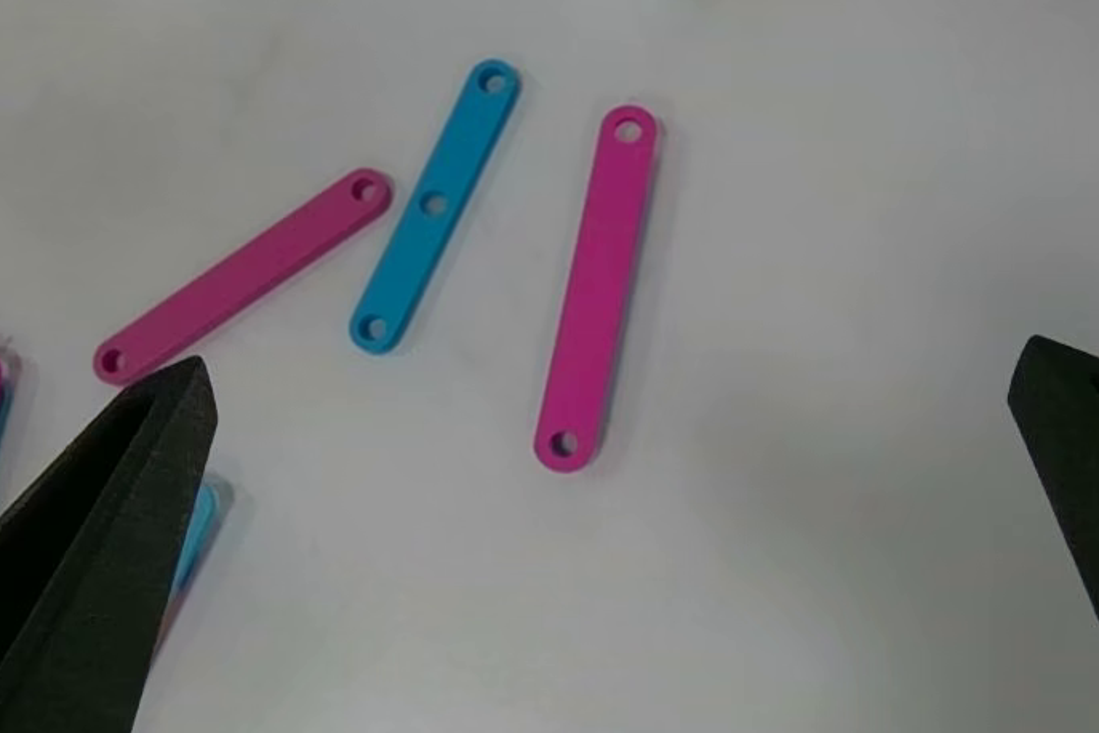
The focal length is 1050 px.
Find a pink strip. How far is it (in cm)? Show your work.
Pixel: (315, 228)
Edge pixels: (99, 375), (386, 179)
Apparent span = sqrt((386 - 99)**2 + (375 - 179)**2) = 348 px
Real span ~ 13.2 cm
Distance from the camera = focal length * real span / apparent span = 1050 * 13.2 / 348 = 39.8 cm
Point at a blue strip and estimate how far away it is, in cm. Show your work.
Pixel: (437, 199)
Edge pixels: (365, 350), (503, 63)
Apparent span = sqrt((503 - 365)**2 + (350 - 63)**2) = 318 px
Real span ~ 11.9 cm
Distance from the camera = focal length * real span / apparent span = 1050 * 11.9 / 318 = 39.3 cm
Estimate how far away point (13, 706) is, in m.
0.078
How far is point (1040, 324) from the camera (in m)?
0.345
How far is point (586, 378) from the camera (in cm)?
35.3
